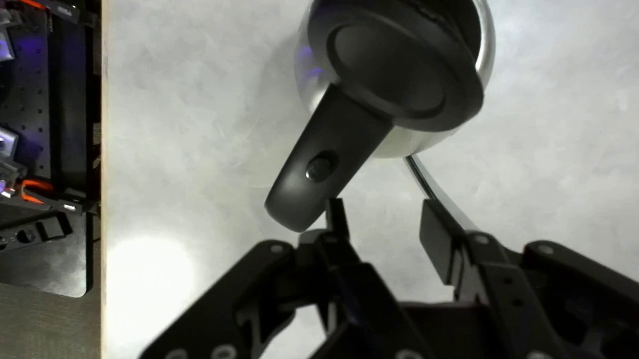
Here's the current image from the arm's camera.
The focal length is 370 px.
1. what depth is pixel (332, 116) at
~20.1 cm
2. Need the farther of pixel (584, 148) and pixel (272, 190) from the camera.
pixel (584, 148)
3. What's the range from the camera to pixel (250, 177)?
~45.0 cm
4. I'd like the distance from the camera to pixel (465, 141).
~42.0 cm
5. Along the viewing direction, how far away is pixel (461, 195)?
~43.4 cm
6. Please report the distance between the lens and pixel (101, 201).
~49.7 cm
